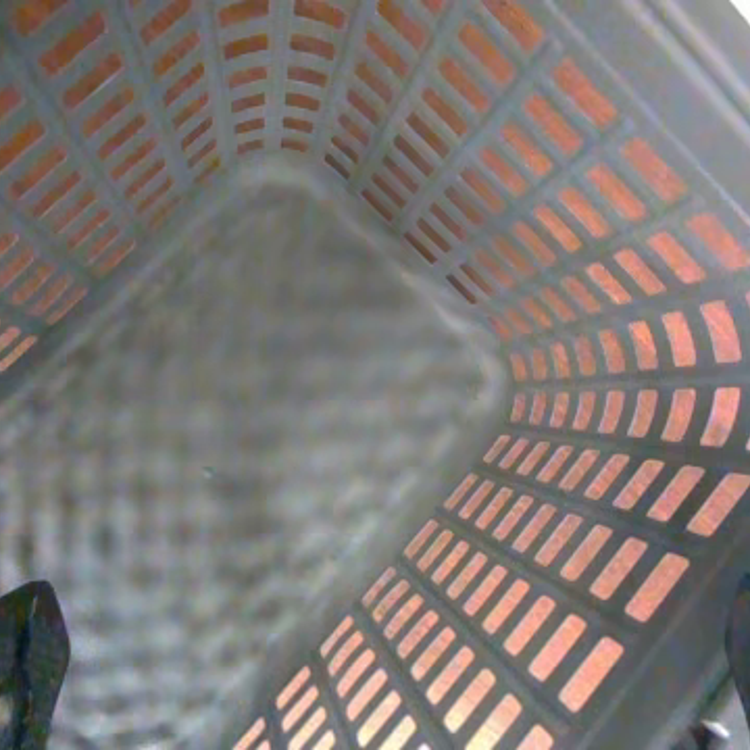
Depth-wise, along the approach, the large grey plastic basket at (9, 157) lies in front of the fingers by 6.8 inches.
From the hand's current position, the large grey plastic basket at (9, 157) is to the left.
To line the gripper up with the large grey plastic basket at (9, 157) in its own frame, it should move 5.4 inches left and 1.5 inches up.
